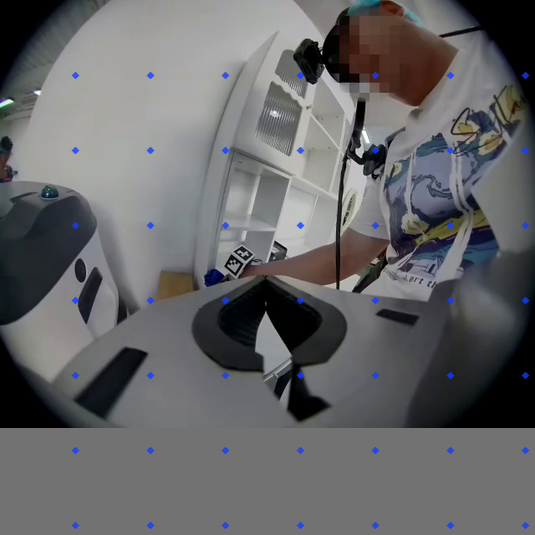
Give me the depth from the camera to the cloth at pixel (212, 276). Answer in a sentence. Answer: In camera coordinates, the cloth at pixel (212, 276) has a depth of 0.408 meters.
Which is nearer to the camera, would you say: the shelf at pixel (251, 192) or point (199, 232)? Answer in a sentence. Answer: Comparing the shelf at pixel (251, 192) with point (199, 232), the nearer to the camera is point (199, 232).
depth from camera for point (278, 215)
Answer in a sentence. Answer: Seen from the camera, point (278, 215) lies at a depth of 0.558 meters.
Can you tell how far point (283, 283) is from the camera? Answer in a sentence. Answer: Seen from the camera, point (283, 283) lies at a depth of 0.087 meters.
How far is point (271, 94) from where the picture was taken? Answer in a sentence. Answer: The distance from the camera to point (271, 94) is 0.357 meters.
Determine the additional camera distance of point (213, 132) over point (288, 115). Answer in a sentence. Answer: The range offset of point (213, 132) beyond point (288, 115) is 0.066 meters.
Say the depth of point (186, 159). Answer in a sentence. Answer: The distance from the camera to point (186, 159) is 0.466 meters.
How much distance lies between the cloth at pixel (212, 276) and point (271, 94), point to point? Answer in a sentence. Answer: A straight line from the cloth at pixel (212, 276) to point (271, 94) would be 0.691 meters long.
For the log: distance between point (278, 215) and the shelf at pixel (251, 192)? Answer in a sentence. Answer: A straight line from point (278, 215) to the shelf at pixel (251, 192) would be 0.227 meters long.
